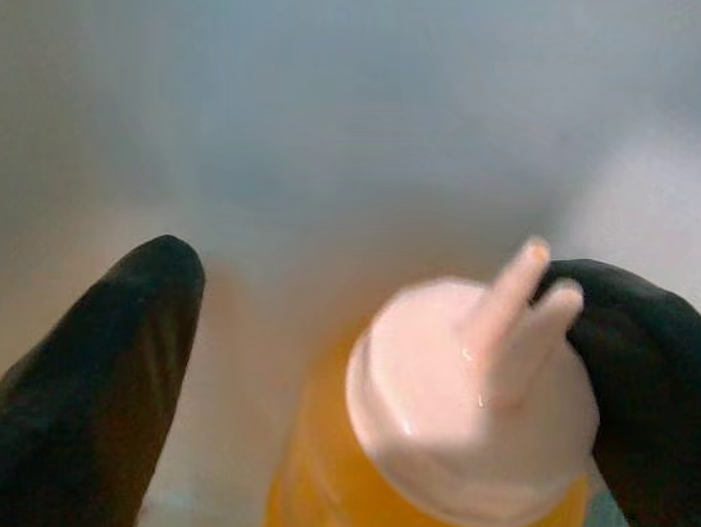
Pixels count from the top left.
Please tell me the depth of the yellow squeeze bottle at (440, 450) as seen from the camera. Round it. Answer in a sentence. That's 3 in.
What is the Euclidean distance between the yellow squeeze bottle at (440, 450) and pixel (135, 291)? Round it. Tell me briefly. roughly 2 in
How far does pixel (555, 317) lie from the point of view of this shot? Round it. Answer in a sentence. Pixel (555, 317) sits about 3 in away.
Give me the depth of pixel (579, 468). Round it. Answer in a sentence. It's about 3 in away.
